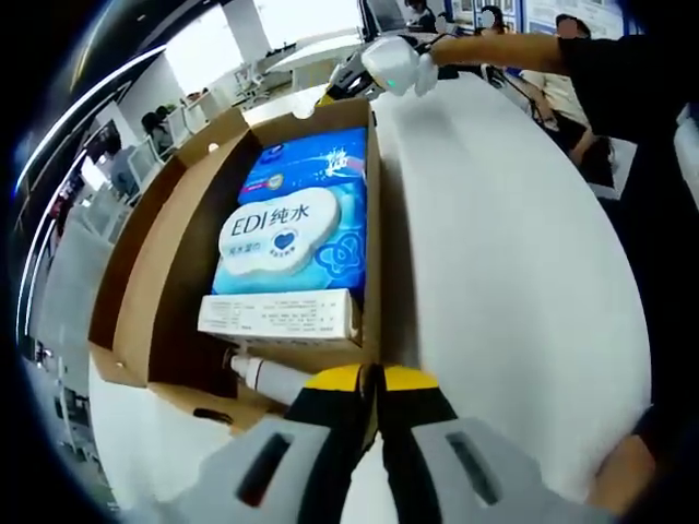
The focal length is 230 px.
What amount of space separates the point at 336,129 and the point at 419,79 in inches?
4.90

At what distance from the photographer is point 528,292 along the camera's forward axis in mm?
163

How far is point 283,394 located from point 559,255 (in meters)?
0.268

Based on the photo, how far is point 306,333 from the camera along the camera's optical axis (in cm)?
10.9

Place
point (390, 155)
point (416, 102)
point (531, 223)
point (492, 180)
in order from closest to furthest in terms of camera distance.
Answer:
point (531, 223)
point (492, 180)
point (390, 155)
point (416, 102)

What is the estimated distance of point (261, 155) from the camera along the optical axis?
0.752ft

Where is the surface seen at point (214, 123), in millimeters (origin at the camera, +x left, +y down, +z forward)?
(197, -186, 213)

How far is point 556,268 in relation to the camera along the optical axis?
0.166 metres

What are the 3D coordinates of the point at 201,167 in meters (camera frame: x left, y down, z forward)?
(0.216, -0.130, 0.230)

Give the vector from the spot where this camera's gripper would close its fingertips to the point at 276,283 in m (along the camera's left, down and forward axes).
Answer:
(0.051, -0.039, 0.010)

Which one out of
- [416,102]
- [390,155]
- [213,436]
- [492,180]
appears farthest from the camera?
[416,102]

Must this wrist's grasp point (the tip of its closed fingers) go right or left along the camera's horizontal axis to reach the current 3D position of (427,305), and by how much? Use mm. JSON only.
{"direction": "right", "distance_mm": 52}

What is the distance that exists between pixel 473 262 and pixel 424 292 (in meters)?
0.053

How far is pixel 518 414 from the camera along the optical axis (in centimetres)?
11.8

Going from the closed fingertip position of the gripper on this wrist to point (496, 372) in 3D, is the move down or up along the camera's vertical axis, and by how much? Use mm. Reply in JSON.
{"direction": "down", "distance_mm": 30}

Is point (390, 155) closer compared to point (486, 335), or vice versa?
point (486, 335)

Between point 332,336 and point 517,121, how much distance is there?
1.519 ft

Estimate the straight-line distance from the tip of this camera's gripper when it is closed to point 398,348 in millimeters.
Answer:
50

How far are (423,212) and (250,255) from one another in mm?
164

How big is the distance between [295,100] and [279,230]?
0.553 meters

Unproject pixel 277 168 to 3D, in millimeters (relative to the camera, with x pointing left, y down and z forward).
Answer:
(86, -96, 204)

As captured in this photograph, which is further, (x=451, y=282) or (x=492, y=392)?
(x=451, y=282)

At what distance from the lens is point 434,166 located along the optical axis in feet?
0.834

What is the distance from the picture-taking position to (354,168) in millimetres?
174

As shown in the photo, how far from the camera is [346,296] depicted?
0.117m

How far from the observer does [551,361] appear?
0.426 ft
